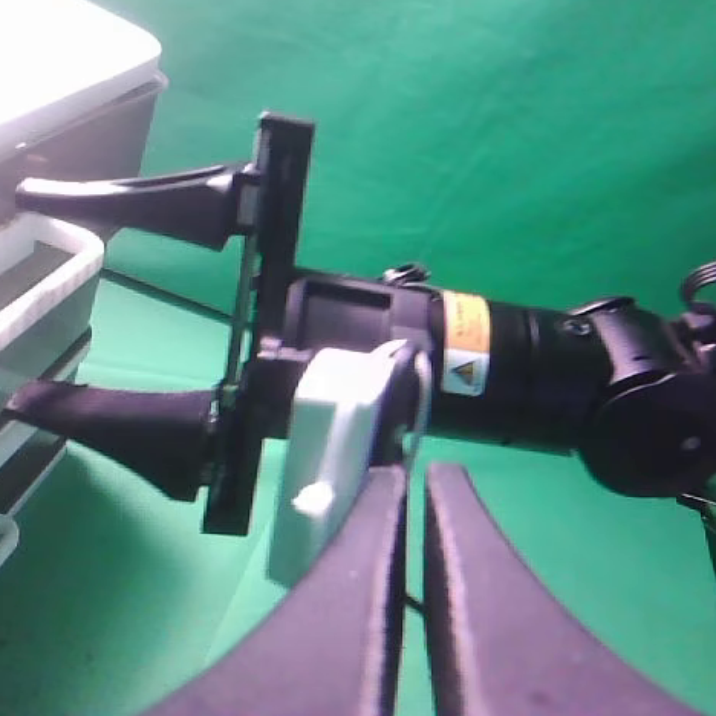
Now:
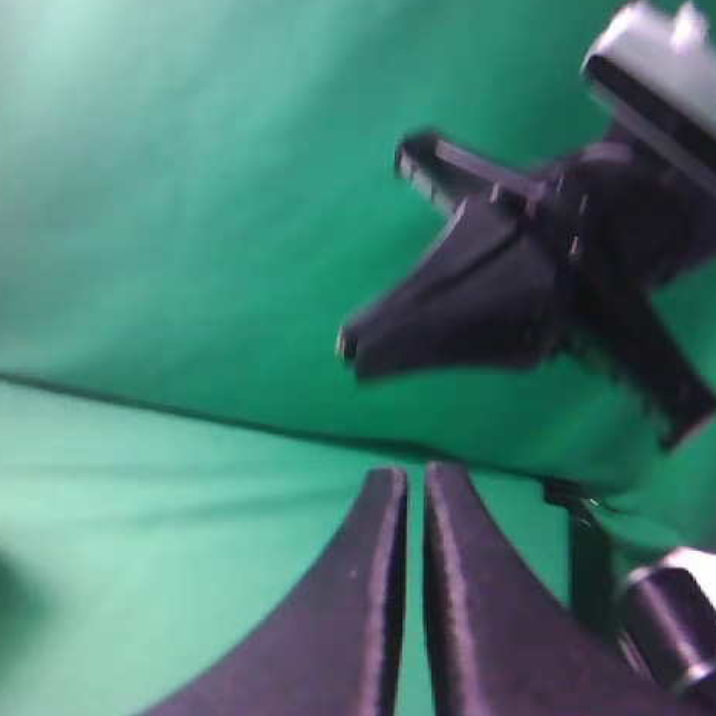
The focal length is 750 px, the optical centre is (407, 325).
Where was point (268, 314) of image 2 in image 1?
[423, 237]
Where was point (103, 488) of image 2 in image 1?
hidden
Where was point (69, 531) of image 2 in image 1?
hidden
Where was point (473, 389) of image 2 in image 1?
hidden
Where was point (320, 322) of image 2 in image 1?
[484, 257]
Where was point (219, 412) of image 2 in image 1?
hidden
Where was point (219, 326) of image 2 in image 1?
[357, 240]
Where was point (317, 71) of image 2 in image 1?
out of view
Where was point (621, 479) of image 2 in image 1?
out of view
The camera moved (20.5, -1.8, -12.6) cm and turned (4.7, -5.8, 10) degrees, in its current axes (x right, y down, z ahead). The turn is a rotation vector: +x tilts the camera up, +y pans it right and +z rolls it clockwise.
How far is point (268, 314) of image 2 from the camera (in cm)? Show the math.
In image 1: (423, 237)
Lens distortion: small
Corrected for the turn = (423, 237) rotated by (-4.7, 5.8, -10) degrees = (488, 290)
Disparity in x = 488 − 268 = 220 px
Pixels from centre = 488 − 407 = 81 px
Depth = (focal length × move right − pixels from centre × move ahead) / disparity = (750 × 20.5 − 81 × (-12.6)) / 220 = (15375 − (-1020.6)) / 220 = 16395.6 / 220 = 74.5 cm
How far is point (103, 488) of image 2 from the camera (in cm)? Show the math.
In image 1: hidden, so can't triangulate
Estimated depth ≈ 74.2 cm
